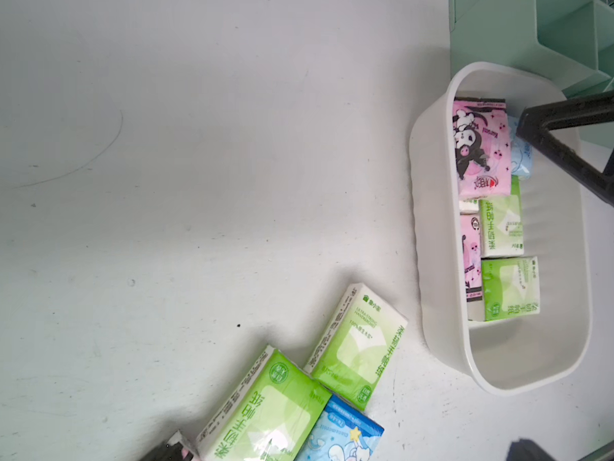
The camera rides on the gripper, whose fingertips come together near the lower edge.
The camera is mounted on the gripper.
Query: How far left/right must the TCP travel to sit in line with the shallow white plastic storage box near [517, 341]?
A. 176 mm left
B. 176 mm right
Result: B. 176 mm right
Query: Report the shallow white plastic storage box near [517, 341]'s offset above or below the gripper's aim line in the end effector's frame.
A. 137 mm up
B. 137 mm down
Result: B. 137 mm down
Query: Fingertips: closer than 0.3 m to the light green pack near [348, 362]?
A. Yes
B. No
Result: A. Yes
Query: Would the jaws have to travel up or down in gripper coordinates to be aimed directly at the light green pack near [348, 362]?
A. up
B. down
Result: B. down
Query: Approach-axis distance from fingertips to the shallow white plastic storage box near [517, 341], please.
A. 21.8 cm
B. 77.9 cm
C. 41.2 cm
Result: A. 21.8 cm
